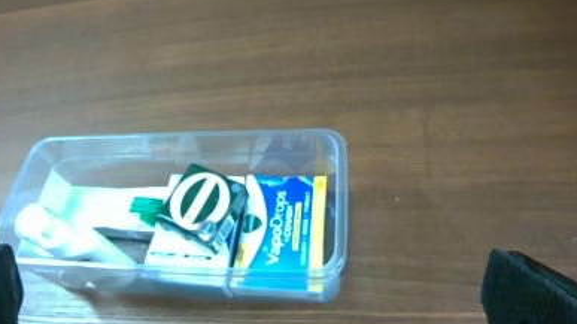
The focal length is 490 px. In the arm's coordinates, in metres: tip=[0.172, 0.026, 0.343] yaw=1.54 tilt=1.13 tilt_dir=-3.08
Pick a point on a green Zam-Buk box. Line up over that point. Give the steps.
Green Zam-Buk box: at (203, 206)
Spot straight below the gripper: below the image
Error right in the image ≈ -0.113 m
Error up in the image ≈ 0.166 m
Image right, in the arm's axes = (cos(yaw), sin(yaw)) = (cos(1.54), sin(1.54)) = (0.031, 1.000)
Image up, in the arm's axes = (-sin(yaw), cos(yaw)) = (-1.000, 0.031)
Move = error right × image right + error up × image up = -0.113 × (0.031, 1.000) + 0.166 × (-1.000, 0.031) = (-0.170, -0.108) m
Target = tip + move = (0.172, 0.026) + (-0.170, -0.108) = (0.002, -0.082) m
Length of the move = √((-0.170)² + (-0.108)²) = 0.201 m
Already lined up (within 0.02 m)? 0.201 ≥ 0.02, so no
